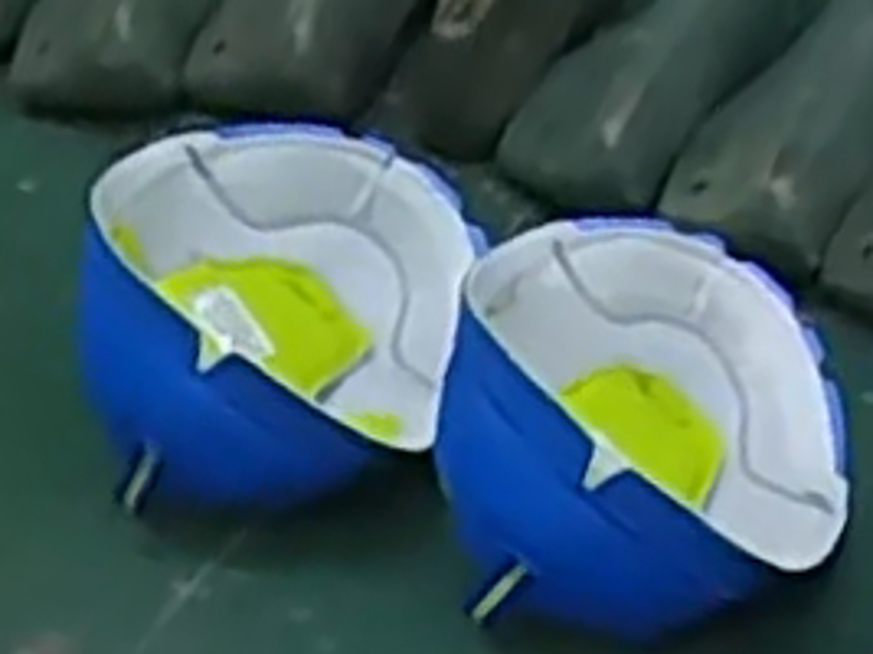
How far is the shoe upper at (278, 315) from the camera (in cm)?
75.1
